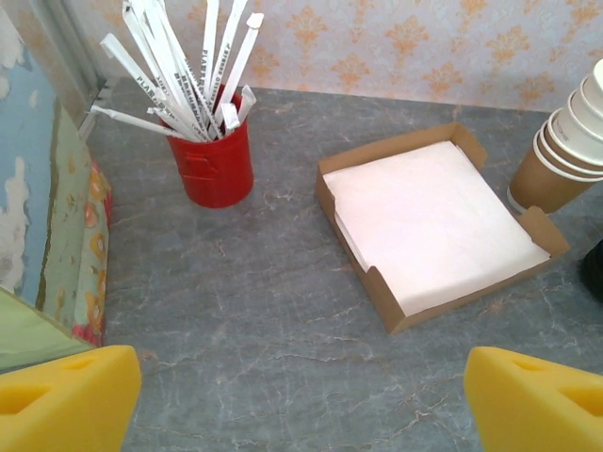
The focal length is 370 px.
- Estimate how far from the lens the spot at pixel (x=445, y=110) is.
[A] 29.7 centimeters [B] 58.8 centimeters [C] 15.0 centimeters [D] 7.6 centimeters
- B
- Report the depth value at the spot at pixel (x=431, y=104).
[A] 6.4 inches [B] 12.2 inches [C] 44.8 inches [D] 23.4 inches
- D
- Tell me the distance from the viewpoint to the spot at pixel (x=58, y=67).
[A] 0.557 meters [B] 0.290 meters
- A
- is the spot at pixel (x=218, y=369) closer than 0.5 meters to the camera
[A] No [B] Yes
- B
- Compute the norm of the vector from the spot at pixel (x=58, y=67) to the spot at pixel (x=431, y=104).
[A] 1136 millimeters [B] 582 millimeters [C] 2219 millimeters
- B
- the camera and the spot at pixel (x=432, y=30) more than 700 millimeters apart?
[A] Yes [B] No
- B
